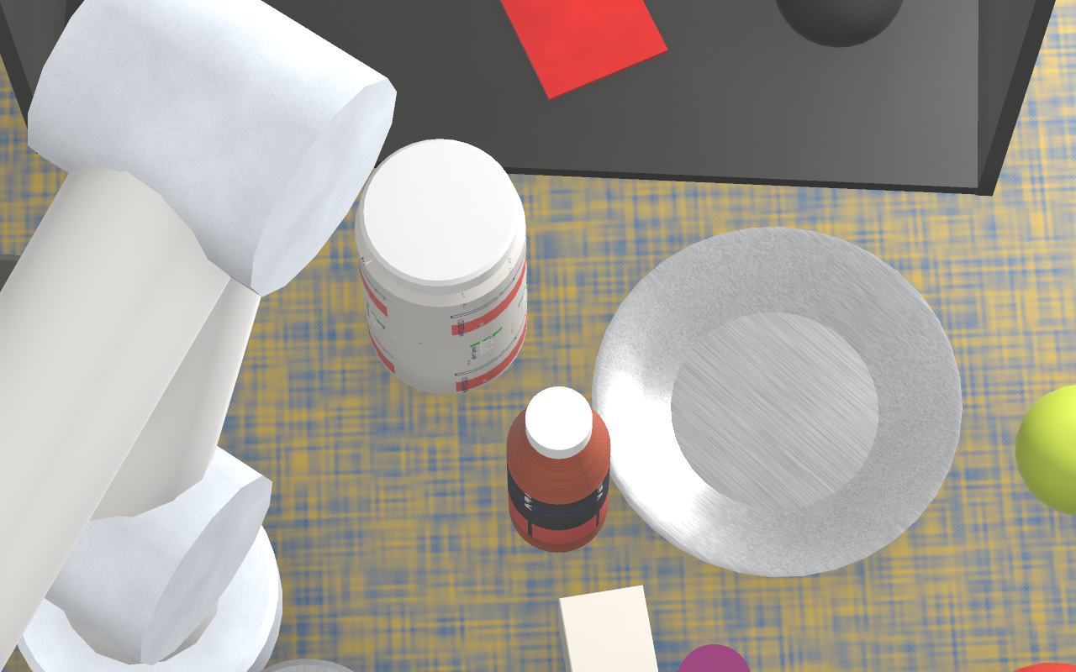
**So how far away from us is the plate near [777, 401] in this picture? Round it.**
~1.7 meters

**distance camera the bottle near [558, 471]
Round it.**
~1.5 meters

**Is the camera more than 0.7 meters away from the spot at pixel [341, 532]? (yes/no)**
yes

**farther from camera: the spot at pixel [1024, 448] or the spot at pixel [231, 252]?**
the spot at pixel [1024, 448]

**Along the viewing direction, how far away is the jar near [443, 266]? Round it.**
~1.5 meters

